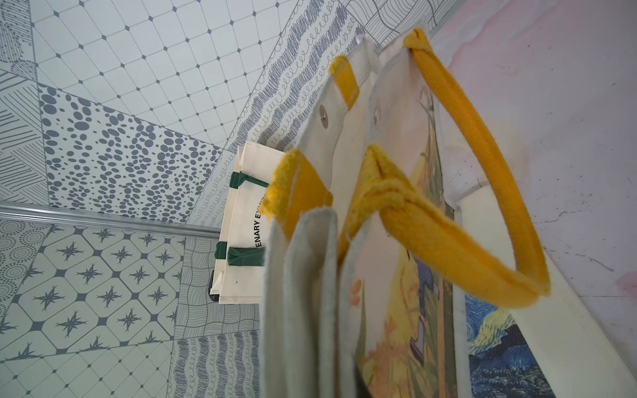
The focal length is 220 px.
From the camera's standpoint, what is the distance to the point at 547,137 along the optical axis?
30.1 centimetres

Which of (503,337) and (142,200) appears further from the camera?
(142,200)

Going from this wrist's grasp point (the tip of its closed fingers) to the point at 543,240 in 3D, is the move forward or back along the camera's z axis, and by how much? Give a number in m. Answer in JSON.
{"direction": "forward", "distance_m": 0.189}

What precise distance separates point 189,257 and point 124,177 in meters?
0.32

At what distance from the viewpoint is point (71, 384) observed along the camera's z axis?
1.626ft

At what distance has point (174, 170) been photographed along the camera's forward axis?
24.60 inches

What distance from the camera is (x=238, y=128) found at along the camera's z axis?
0.57m

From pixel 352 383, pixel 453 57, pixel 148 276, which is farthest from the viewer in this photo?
pixel 148 276

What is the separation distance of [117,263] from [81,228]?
0.14 m

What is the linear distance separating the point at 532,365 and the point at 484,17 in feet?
1.65

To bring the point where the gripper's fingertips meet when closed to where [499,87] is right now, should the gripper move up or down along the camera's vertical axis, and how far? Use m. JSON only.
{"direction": "up", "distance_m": 0.211}

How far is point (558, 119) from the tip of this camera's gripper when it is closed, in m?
0.41

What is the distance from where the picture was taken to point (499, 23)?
0.38 metres

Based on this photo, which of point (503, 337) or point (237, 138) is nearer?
point (503, 337)

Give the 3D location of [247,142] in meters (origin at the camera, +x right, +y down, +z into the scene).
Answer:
(-0.158, -0.113, 0.522)

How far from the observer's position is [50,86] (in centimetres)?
41.6

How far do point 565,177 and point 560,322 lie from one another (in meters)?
0.16

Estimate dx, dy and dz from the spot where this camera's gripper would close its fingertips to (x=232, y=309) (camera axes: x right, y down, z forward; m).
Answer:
(-0.292, 0.327, 0.689)

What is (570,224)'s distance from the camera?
10.62 inches

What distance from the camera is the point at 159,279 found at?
703 mm

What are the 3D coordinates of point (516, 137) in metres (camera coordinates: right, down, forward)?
(0.296, -0.079, 0.327)

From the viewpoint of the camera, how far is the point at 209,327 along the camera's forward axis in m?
0.71

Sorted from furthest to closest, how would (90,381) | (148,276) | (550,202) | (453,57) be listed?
(148,276)
(90,381)
(453,57)
(550,202)

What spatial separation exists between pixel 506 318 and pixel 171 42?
66.7 cm

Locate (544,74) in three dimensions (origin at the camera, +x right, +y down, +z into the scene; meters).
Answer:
(0.327, -0.159, 0.316)

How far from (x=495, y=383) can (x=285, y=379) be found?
375 mm
